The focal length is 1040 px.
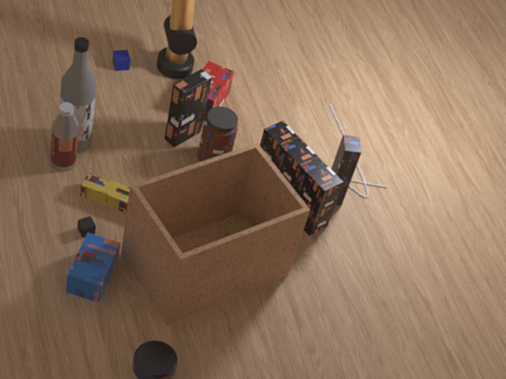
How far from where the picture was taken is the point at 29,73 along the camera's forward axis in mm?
2501

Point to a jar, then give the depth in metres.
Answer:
(217, 133), 2.313 metres

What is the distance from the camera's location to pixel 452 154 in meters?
2.580

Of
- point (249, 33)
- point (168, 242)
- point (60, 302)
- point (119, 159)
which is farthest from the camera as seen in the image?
point (249, 33)

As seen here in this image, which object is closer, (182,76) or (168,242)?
(168,242)

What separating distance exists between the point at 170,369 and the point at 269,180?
44.4 centimetres

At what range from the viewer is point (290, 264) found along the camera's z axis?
2204mm

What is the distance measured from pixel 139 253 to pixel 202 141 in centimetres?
37.3

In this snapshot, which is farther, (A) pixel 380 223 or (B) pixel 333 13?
(B) pixel 333 13

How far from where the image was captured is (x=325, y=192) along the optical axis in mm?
2210

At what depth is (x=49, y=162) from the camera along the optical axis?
91.57 inches

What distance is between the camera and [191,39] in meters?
2.498

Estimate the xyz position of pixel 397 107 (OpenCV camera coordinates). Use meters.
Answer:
(0.370, -0.210, 2.658)

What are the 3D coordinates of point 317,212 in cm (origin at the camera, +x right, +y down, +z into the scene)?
(14.0, 5.1, 225.8)

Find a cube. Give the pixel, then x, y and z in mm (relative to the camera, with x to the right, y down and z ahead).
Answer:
[121,60], at (-322, -316, 2540)

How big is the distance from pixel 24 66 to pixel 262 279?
32.37 inches

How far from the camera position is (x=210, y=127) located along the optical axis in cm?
231.3

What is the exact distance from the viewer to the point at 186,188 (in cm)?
212.8

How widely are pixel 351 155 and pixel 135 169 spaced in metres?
0.491
